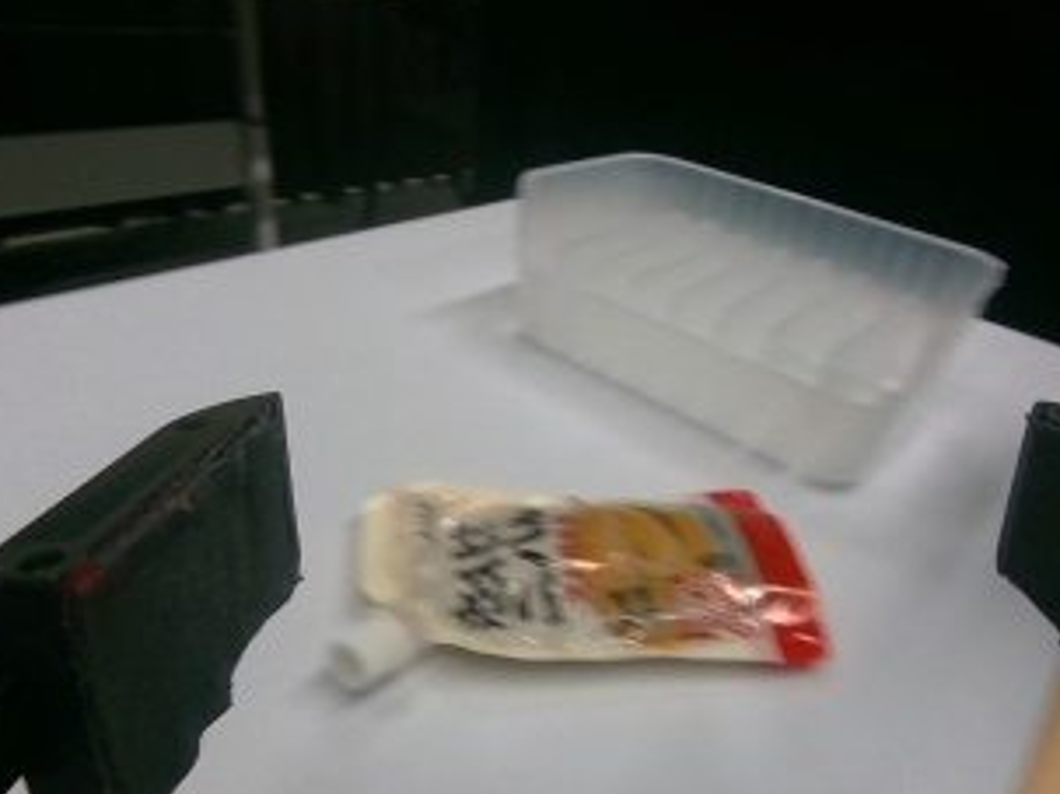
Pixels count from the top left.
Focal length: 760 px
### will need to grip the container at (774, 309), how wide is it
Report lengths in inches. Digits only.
8.9

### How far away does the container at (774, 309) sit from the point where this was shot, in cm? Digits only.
37.5

